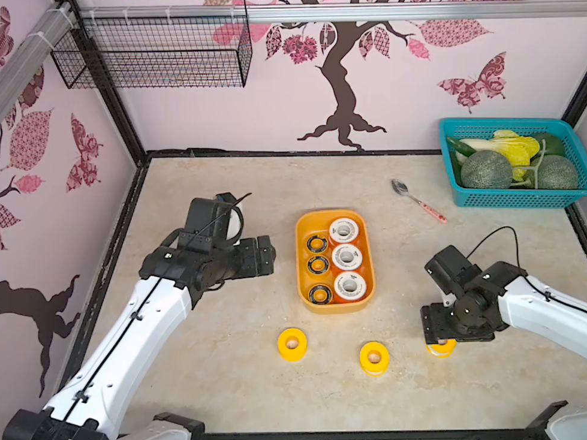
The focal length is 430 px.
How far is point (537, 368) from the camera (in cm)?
85.6
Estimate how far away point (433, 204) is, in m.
1.114
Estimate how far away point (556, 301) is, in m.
0.548
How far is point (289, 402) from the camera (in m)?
0.826
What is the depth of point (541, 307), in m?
0.553
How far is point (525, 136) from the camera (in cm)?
116.9
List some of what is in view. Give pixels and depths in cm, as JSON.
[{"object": "black yellow tape roll", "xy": [318, 265], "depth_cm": 100.2}, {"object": "orange tape roll", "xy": [348, 286], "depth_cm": 92.9}, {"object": "black yellow tape roll", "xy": [322, 294], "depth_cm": 94.6}, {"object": "teal plastic basket", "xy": [490, 162], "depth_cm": 102.7}, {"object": "yellow tape roll", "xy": [379, 368], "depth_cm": 84.8}, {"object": "yellow toy corn", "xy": [520, 151], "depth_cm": 110.9}]
